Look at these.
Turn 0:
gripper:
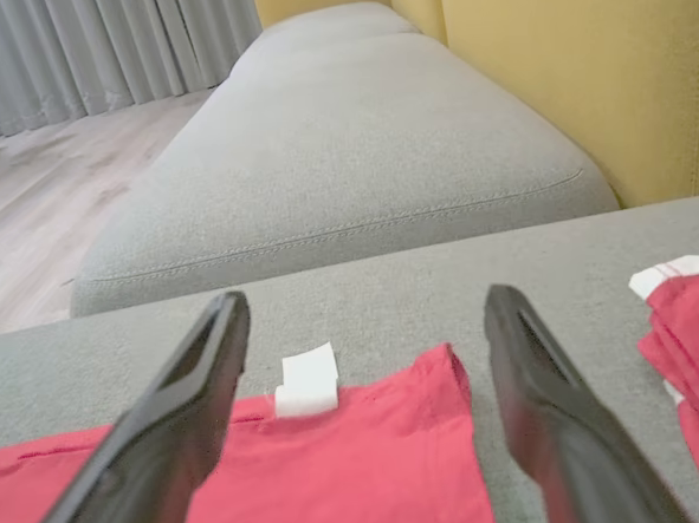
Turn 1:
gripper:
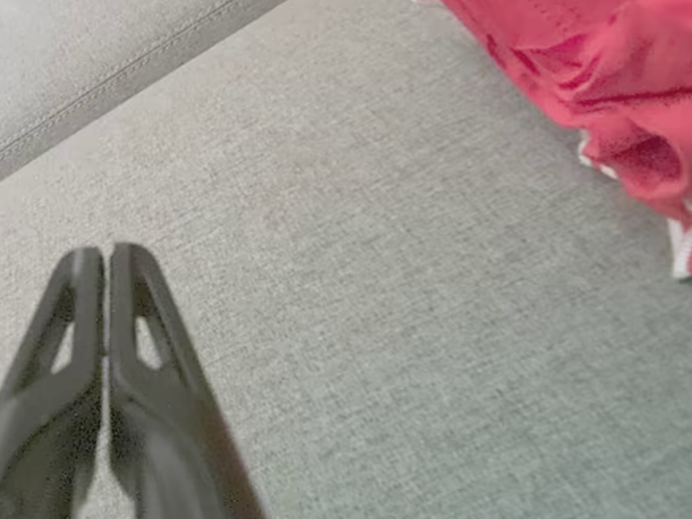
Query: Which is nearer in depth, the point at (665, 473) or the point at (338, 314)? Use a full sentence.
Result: Between the point at (665, 473) and the point at (338, 314), the one more in the foreground is the point at (665, 473).
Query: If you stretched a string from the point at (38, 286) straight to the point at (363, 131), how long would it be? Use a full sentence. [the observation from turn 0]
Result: The estimated distance from the point at (363, 131) to the point at (38, 286) is 109.6 cm.
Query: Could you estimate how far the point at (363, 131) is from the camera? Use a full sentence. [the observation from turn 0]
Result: The photo places the point at (363, 131) at a depth of 66.9 cm.
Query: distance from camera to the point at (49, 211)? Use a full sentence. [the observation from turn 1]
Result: From the look of it, the point at (49, 211) is 32.7 cm from the camera.
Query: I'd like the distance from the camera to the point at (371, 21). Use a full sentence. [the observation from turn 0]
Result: Seen from the camera, the point at (371, 21) lies at a depth of 181.3 cm.
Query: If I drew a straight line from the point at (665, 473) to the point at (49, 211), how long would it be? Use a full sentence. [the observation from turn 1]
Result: The point at (49, 211) lies at a distance from the point at (665, 473) of about 24.9 cm.
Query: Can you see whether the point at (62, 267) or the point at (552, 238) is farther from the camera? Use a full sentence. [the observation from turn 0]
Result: Seen from the camera, of the point at (62, 267) and the point at (552, 238) the further one is the point at (62, 267).
